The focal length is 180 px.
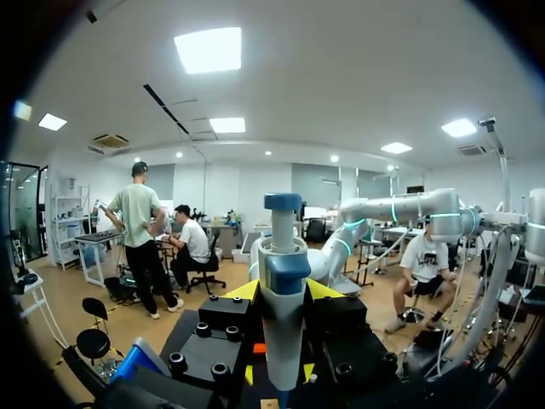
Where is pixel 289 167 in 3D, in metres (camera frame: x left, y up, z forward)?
(-0.266, 1.408, 5.515)

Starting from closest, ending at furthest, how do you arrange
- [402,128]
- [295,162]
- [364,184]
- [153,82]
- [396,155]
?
[153,82] → [402,128] → [396,155] → [295,162] → [364,184]

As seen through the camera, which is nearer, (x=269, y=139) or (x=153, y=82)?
(x=153, y=82)

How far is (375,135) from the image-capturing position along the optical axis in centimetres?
303.8

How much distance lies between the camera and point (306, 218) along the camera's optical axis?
17.204ft

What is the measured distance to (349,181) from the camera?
5.943m

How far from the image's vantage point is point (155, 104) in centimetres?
169.3

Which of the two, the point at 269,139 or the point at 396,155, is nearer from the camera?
the point at 269,139

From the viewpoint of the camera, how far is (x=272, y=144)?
372.0 cm

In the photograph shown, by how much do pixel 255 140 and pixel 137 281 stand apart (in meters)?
3.369

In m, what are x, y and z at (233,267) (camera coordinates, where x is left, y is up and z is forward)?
(0.927, -1.080, 3.392)

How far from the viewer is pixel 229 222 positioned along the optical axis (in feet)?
12.974

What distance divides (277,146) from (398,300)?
3675 millimetres

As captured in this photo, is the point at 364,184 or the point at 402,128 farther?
the point at 364,184

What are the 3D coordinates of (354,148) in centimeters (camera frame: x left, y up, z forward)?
(-183.4, 158.5, 402.0)

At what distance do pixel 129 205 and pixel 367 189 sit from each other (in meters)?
6.625

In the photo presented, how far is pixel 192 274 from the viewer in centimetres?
279.5

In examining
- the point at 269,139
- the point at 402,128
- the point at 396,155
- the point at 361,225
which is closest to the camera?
the point at 361,225

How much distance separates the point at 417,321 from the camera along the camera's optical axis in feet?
4.324

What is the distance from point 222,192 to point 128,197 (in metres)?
3.831

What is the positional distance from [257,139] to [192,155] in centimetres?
188.6

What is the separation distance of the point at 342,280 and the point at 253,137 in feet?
10.567

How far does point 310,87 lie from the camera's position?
177.0cm
